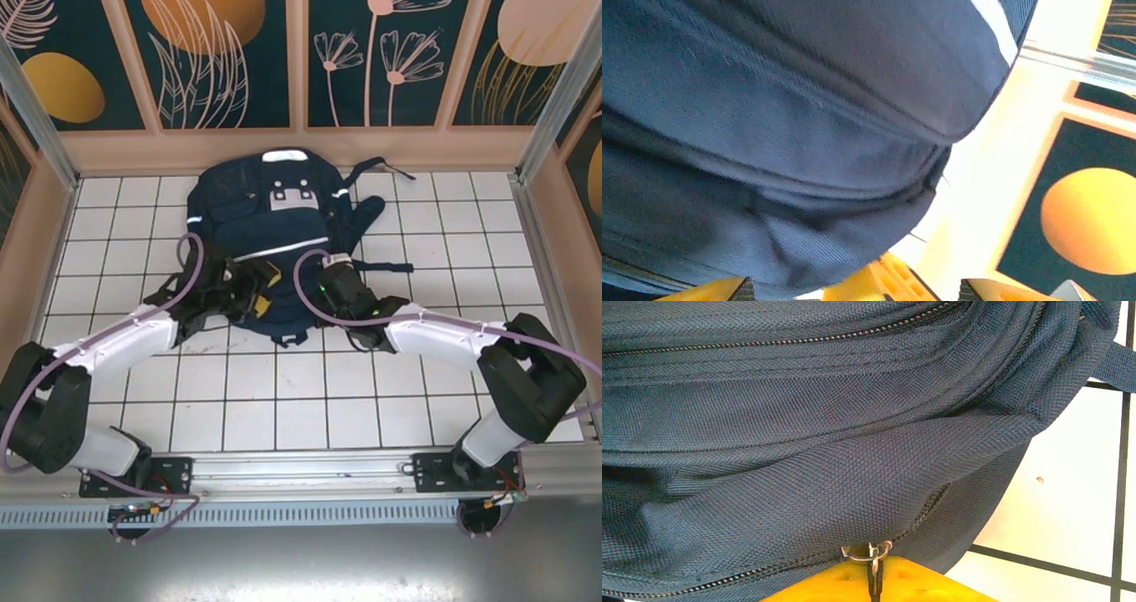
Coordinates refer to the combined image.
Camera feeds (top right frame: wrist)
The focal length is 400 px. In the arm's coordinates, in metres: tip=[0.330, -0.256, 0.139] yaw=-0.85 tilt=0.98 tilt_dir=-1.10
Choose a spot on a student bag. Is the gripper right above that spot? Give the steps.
Student bag: pixel (751, 87)
Where the gripper would land: (736, 221)
Gap right in the picture ≈ 0.015 m
Gap up in the picture ≈ 0.035 m
Picture right, in the arm's axes = (cos(yaw), sin(yaw)) = (cos(-0.85), sin(-0.85)) = (0.660, -0.751)
Picture up, in the arm's axes = (-sin(yaw), cos(yaw)) = (0.751, 0.660)
Move = gap right × picture right + gap up × picture up = 0.015 × (0.660, -0.751) + 0.035 × (0.751, 0.660) = (0.036, 0.012) m
New position = tip + move = (0.330, -0.256) + (0.036, 0.012) = (0.366, -0.244) m
Distance to move = √(0.036² + 0.012²) = 0.038 m
Lined up (within 0.02 m)? 0.038 ≥ 0.02, so no
